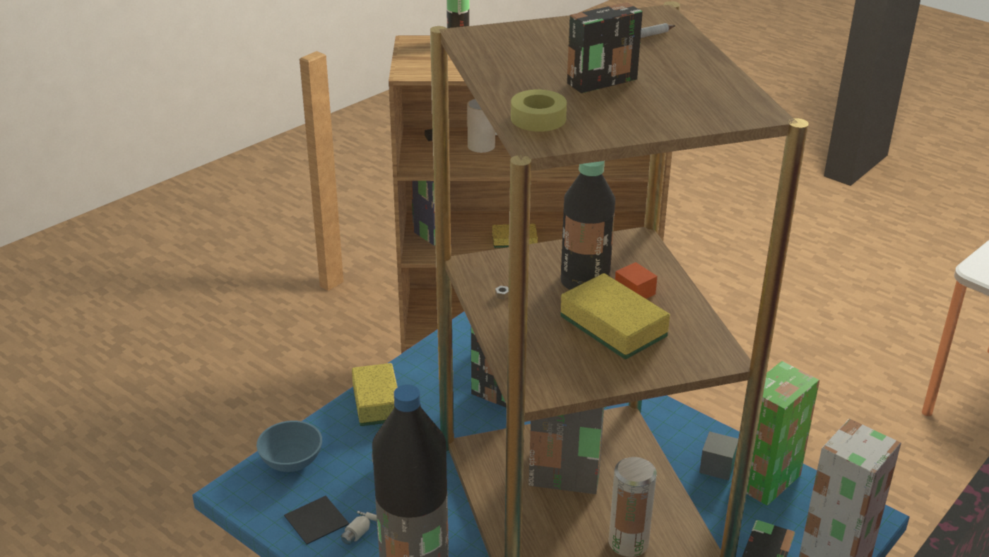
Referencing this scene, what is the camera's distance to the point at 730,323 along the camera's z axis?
11.937 feet

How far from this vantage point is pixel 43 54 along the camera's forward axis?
3.792m

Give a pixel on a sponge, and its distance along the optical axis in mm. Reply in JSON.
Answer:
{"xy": [374, 392], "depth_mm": 1831}

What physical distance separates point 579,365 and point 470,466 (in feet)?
1.257

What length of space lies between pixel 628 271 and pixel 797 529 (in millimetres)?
444

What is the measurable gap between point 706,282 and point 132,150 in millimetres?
1978

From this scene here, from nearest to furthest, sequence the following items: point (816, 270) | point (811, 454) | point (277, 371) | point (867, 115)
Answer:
1. point (811, 454)
2. point (277, 371)
3. point (816, 270)
4. point (867, 115)

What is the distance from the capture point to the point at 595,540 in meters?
1.622

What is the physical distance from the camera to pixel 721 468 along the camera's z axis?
1729 millimetres

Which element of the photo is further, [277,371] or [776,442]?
[277,371]

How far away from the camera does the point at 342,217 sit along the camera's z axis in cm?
412.2

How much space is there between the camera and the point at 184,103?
4246 millimetres

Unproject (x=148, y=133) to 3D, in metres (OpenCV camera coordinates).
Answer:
(-1.184, -0.497, 4.191)

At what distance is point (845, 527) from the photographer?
1.499m

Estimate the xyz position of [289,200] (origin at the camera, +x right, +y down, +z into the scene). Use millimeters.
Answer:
(-706, -269, 4212)

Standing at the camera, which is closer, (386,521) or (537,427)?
(386,521)

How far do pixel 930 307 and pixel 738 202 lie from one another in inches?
30.76

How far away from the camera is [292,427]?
5.850 feet
